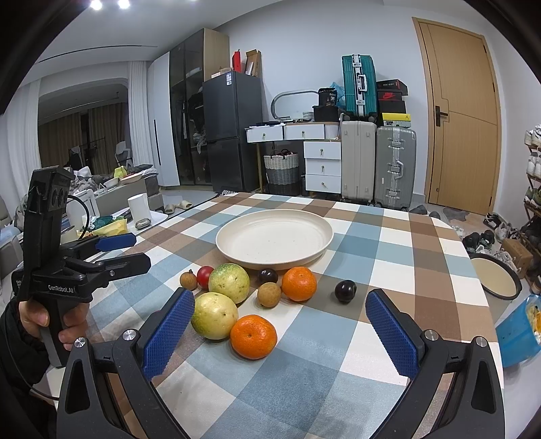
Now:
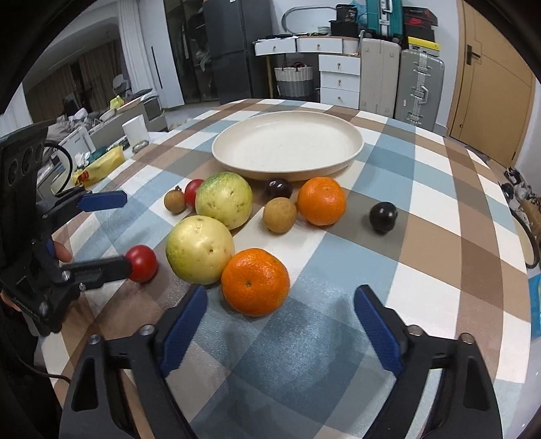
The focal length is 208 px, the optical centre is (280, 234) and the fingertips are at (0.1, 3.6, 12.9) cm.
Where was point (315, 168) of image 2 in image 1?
[295, 259]
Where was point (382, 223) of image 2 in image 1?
[344, 295]
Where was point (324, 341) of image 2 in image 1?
[303, 375]
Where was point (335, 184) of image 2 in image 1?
[308, 271]
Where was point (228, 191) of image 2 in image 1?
[233, 277]
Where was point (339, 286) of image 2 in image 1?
[313, 340]
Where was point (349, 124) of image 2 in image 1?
[323, 219]
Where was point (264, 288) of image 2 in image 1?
[260, 338]
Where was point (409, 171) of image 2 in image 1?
[372, 252]
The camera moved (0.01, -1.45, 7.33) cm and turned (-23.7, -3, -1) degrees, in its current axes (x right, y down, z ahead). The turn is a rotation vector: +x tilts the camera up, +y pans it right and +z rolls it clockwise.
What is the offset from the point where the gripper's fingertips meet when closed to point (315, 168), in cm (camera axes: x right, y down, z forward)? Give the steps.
Match in image 1: (295, 259)
Lens distortion: small
Corrected for the turn = (295, 259) rotated by (23.7, 3, 1) degrees = (307, 171)
Shift in x = 307 - 315 = -8 px, too small to triangulate
Depth by eye ~ 19.5 cm
Right of the camera ~ 3.5 cm
Down from the camera ~ -6.5 cm
Offset = (right, down, depth) - fingertips = (3.5, -6.5, 19.5) - (0.1, 3.6, 12.9) = (3.4, -10.1, 6.6) cm
Would closing now pinch that exact spot? no
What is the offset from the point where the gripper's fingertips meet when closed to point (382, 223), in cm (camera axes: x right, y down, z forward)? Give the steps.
Match in image 1: (344, 295)
Lens distortion: too large to triangulate
Depth by eye ~ 16.2 cm
Right of the camera ~ 8.7 cm
Down from the camera ~ -0.9 cm
Offset = (right, down, depth) - fingertips = (8.7, -0.9, 16.2) - (0.1, 3.6, 12.9) = (8.6, -4.5, 3.3) cm
Would closing now pinch that exact spot? no
